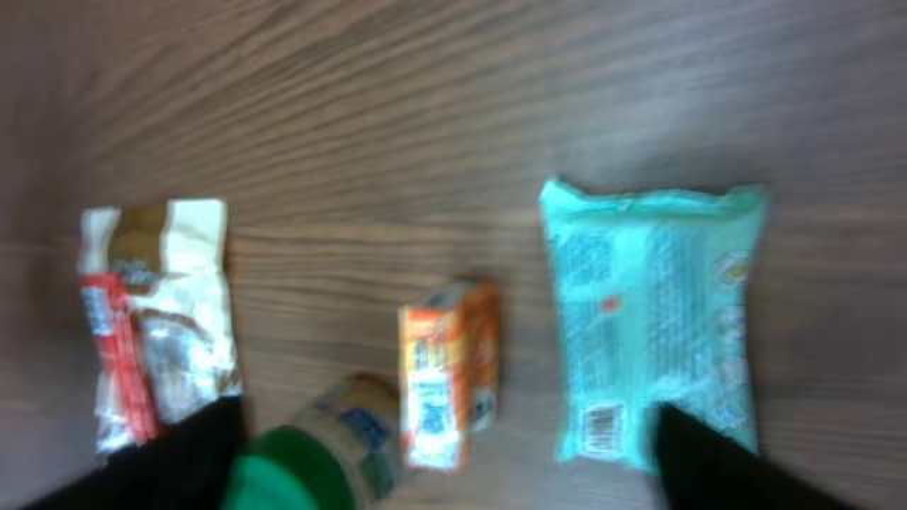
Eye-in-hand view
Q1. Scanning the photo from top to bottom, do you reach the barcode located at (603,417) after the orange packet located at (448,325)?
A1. yes

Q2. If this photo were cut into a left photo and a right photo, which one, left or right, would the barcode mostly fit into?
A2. right

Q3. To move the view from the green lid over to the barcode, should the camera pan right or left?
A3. right

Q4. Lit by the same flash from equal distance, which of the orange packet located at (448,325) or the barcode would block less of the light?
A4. the barcode

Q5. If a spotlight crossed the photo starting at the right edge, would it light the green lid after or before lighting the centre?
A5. after

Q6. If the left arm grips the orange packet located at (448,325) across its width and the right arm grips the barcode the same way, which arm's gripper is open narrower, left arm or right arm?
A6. right arm

